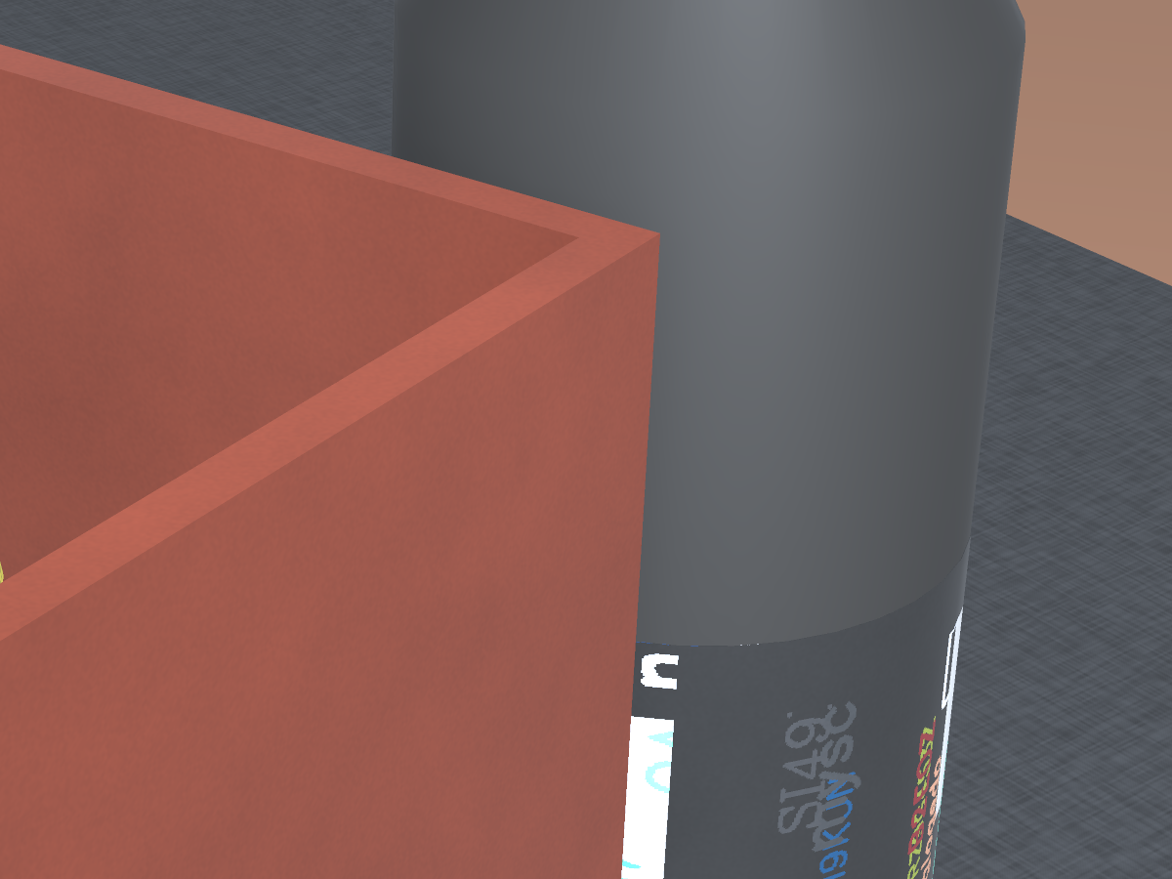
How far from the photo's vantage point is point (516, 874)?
43.5 centimetres

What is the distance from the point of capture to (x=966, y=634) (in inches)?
30.44

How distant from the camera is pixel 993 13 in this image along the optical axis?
0.443 metres

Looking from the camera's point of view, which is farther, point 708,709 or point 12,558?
point 12,558

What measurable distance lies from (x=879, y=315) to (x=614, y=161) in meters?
0.043

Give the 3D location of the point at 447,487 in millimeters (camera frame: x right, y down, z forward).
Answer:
(-16, 6, 390)

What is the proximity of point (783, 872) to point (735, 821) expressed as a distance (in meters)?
0.013

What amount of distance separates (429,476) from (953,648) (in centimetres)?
13.1

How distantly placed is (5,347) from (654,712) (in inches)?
4.30

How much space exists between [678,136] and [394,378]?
0.208 feet

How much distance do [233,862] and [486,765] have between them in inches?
2.14

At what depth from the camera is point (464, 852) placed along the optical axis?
1.379 feet

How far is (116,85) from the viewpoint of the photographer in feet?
1.498

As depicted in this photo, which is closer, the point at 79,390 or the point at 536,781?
the point at 536,781

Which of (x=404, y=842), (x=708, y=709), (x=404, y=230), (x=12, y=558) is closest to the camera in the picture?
(x=404, y=842)

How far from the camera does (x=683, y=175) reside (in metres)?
0.424

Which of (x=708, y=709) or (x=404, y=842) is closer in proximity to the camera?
(x=404, y=842)

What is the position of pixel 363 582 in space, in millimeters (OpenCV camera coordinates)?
(-26, 16, 380)

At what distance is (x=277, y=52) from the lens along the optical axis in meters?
1.097

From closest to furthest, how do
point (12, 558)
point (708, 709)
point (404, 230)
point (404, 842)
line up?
point (404, 842) < point (404, 230) < point (708, 709) < point (12, 558)

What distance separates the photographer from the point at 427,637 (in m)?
0.396

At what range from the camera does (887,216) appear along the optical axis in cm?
43.3

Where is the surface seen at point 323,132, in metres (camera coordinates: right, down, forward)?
(-0.082, -0.096, 1.035)
